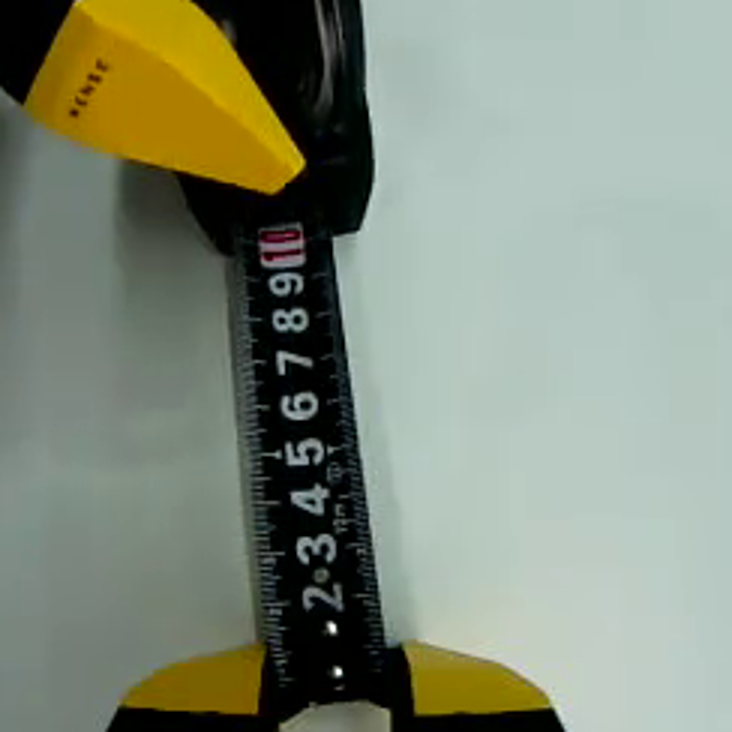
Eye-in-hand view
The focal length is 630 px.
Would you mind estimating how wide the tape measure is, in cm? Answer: I'd put it at 2.3cm.
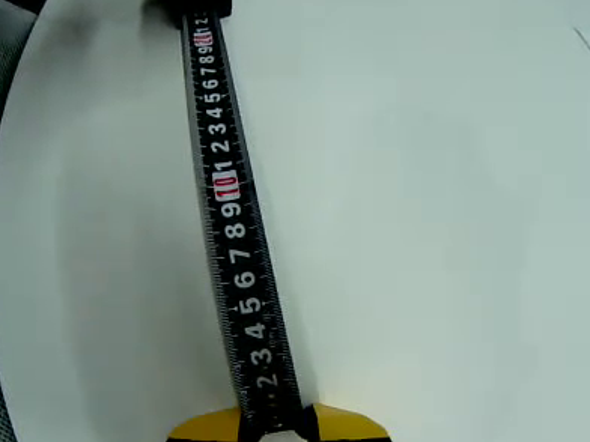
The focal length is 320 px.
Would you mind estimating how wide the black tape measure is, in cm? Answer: I'd put it at 2.3cm.
